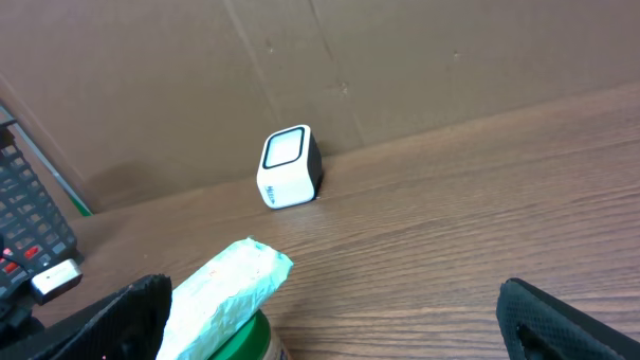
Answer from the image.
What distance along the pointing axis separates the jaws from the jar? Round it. 9 centimeters
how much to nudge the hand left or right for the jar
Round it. 5 centimeters to the left
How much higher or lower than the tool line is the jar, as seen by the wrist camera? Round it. 13 centimeters down
